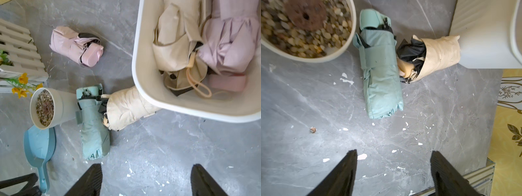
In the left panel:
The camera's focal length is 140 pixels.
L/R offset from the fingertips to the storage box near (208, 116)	Right: 6.6 cm
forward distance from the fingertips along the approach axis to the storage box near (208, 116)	5.7 cm
